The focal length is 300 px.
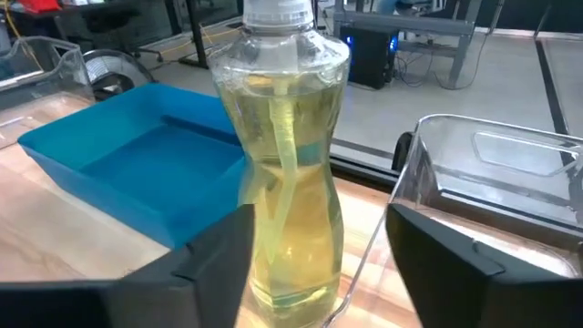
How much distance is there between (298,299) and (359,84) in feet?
9.24

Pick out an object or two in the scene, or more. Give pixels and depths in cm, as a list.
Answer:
- bottle (296, 200): 14.4 cm

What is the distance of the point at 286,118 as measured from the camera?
0.391 ft

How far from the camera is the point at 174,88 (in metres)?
0.43

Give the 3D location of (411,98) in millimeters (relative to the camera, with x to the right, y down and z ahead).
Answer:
(977, -557, 2527)

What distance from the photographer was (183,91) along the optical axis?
0.42 metres

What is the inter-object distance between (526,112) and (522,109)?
0.128ft

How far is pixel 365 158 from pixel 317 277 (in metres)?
1.74

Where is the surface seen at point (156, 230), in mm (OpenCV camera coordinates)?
(-130, 62, 269)

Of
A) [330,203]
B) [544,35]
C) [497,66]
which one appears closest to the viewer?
[330,203]

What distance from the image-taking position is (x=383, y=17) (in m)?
2.68

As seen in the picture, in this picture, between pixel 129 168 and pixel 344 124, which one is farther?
pixel 344 124

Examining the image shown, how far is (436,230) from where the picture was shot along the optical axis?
81mm

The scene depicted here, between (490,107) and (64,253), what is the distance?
112.11 inches

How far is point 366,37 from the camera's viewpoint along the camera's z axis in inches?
100.77

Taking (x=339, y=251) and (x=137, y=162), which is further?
(x=137, y=162)

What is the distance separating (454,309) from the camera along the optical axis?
0.07m

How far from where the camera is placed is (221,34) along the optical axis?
4073mm
